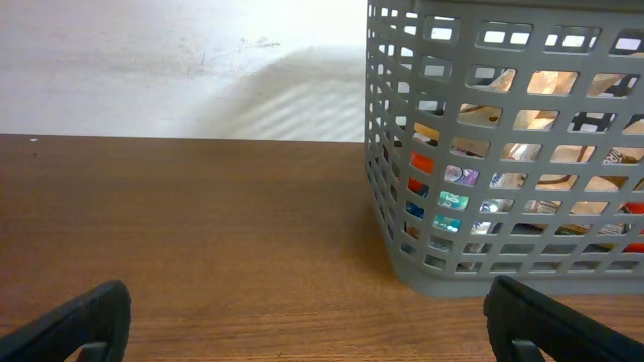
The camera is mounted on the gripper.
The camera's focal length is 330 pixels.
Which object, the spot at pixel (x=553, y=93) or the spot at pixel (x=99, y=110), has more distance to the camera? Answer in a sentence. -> The spot at pixel (x=99, y=110) is farther.
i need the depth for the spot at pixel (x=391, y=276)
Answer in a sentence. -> Its depth is about 335 mm.
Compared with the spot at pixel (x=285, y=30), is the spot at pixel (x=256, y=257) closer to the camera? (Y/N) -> Y
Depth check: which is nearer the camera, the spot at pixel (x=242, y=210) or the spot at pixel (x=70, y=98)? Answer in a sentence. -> The spot at pixel (x=242, y=210) is in front.
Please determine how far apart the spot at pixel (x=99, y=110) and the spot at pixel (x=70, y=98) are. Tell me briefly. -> About 46 mm.
